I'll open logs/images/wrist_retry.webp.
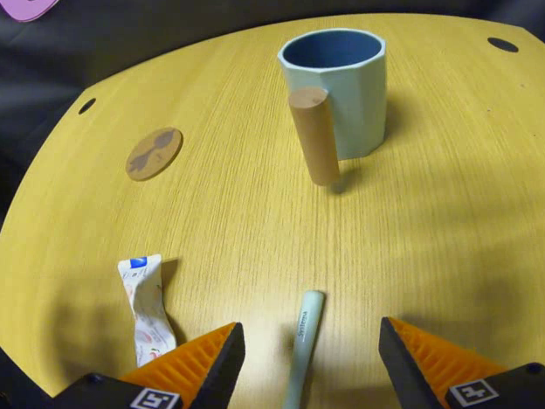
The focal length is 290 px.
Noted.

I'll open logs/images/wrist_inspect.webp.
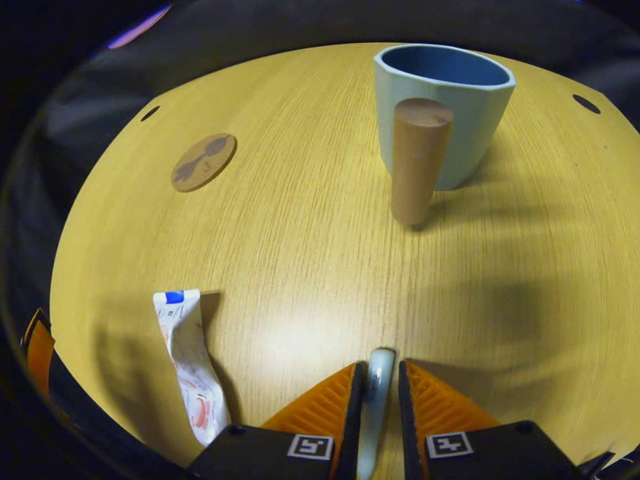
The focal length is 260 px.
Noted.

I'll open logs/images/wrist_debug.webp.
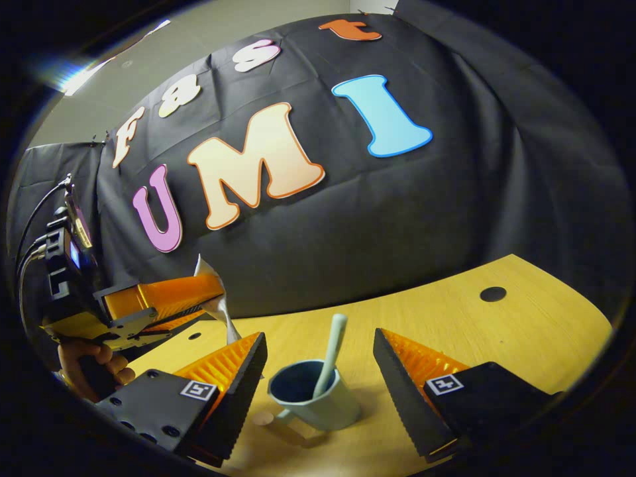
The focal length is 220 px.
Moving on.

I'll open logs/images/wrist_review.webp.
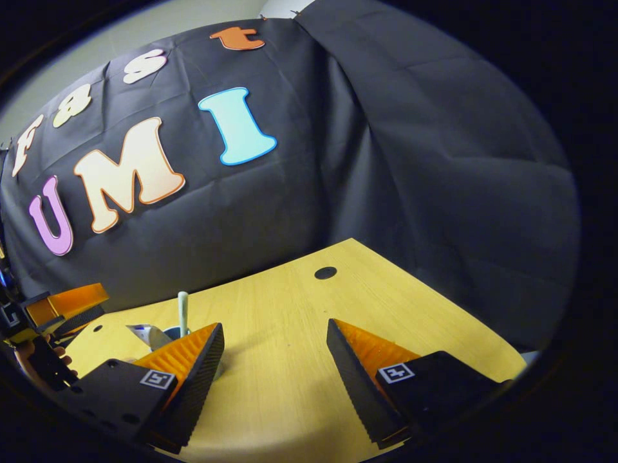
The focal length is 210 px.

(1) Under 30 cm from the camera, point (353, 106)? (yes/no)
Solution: No.
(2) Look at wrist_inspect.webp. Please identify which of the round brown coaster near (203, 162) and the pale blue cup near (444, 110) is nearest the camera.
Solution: Pretty sure it's the pale blue cup.
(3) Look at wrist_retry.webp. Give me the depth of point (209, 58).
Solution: The depth is 42.9 cm.
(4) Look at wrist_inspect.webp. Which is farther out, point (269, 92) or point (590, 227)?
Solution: The farther one is point (269, 92).
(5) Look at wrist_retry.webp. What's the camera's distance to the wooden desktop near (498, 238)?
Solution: Looks like 14.9 cm.
